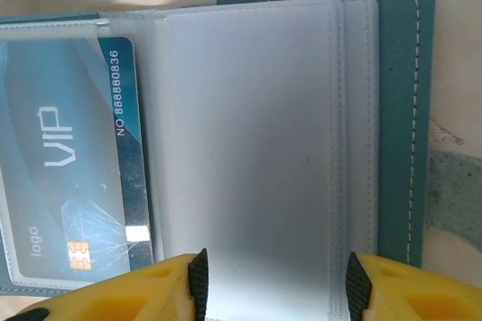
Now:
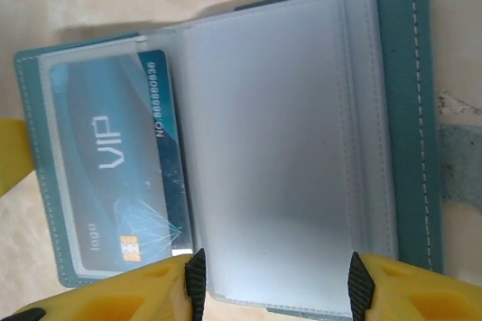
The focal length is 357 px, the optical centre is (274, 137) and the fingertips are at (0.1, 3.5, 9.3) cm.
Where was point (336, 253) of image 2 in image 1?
[312, 275]
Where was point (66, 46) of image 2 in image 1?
[6, 20]
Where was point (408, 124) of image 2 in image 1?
[399, 149]
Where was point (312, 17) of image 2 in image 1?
[306, 23]
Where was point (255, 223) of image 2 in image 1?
[227, 238]
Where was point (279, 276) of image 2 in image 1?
[250, 294]
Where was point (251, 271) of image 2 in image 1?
[219, 288]
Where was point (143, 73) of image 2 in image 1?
[103, 62]
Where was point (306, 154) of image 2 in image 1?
[288, 171]
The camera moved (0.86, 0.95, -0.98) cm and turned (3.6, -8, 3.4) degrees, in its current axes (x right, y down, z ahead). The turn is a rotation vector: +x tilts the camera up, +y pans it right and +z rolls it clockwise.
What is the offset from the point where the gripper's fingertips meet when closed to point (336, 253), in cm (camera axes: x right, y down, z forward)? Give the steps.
Match in image 1: (312, 275)
Lens distortion: small
With the camera's turn undone = (312, 275) rotated by (-3.6, 8, -3.4) degrees = (375, 301)
Parallax in y = 301 - 253 = 48 px
Pixels from centre = 301 - 137 = 164 px
Depth = (focal length * move down - pixels from centre * move ahead) / parallax = (357 * 0.95 - 164 * (-0.98)) / 48 = (339.15 - (-160.72)) / 48 = 499.87 / 48 = 10.4 cm
Right of the camera = (x - centre x) * depth / focal length = (336 - 274) * 10.4 / 357 = 1.8 cm
Down from the camera = (y - centre y) * depth / focal length = (253 - 137) * 10.4 / 357 = 3.4 cm
From the fingertips = (right, down, depth) - fingertips = (1.8, 3.4, 10.4) - (0.1, 3.5, 9.3) = (1.7, -0.1, 1.1) cm
Between the fingers? maybe
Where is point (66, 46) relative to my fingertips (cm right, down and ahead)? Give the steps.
Match in image 1: (6, 20)
Lens distortion: small
With the camera's turn undone = (6, 20) rotated by (-3.6, 8, -3.4) degrees = (75, 66)
Parallax in y = 66 - 46 = 20 px
Pixels from centre = 66 - 137 = -71 px
Depth = (focal length * move down - pixels from centre * move ahead) / parallax = (357 * 0.95 - (-71) * (-0.98)) / 20 = (339.15 - 69.58) / 20 = 269.57 / 20 = 13.5 cm
Right of the camera = (x - centre x) * depth / focal length = (66 - 274) * 13.5 / 357 = -7.9 cm
Down from the camera = (y - centre y) * depth / focal length = (46 - 137) * 13.5 / 357 = -3.4 cm
From the fingertips = (right, down, depth) - fingertips = (-7.9, -3.4, 13.5) - (0.1, 3.5, 9.3) = (-8.0, -6.9, 4.2) cm
Between the fingers? no
